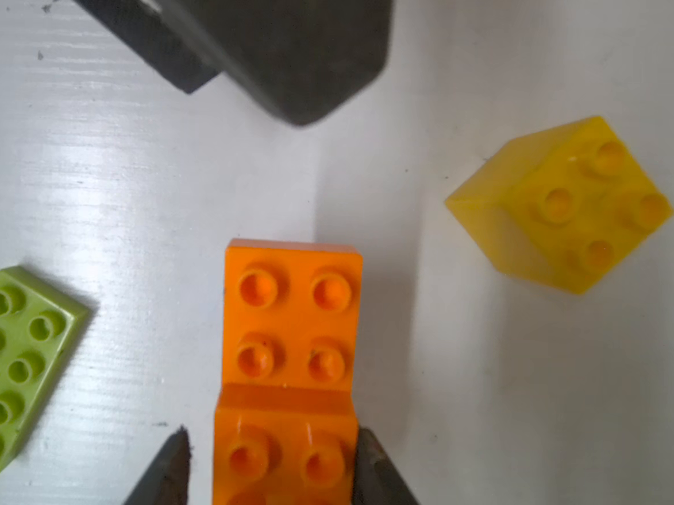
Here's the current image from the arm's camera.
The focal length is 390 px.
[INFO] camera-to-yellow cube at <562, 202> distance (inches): 4.4
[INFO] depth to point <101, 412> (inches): 5.3
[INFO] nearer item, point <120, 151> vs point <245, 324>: point <245, 324>
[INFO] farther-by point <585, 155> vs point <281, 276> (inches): 1.1
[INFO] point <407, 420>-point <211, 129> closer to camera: point <211, 129>
